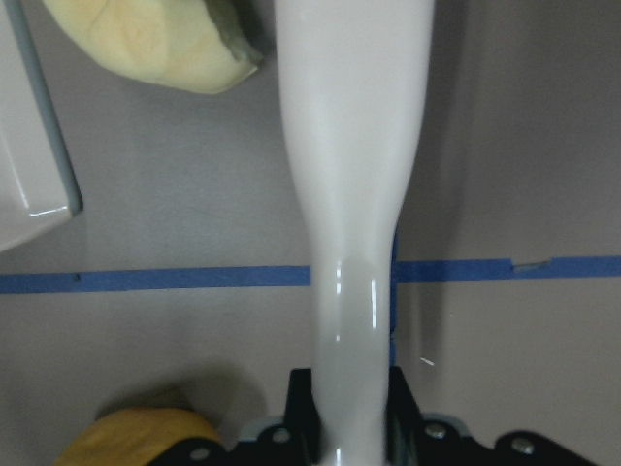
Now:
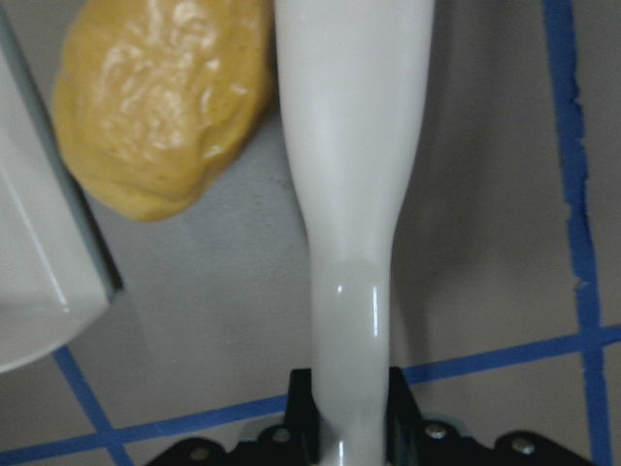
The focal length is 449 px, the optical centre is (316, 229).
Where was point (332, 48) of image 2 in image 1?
moved
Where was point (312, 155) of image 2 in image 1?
moved
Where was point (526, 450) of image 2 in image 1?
on the gripper
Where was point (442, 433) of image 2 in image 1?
on the gripper
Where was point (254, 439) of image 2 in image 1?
on the gripper
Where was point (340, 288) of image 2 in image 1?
moved
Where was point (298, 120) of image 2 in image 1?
moved
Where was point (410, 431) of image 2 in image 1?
on the gripper
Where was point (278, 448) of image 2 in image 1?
on the gripper
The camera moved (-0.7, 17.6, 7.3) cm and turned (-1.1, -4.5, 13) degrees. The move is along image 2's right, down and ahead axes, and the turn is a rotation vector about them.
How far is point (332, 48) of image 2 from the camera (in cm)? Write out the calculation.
In image 1: it moved, so can't triangulate
Depth ≈ 11.3 cm
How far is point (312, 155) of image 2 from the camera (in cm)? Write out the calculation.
In image 1: it moved, so can't triangulate
Depth ≈ 12.3 cm
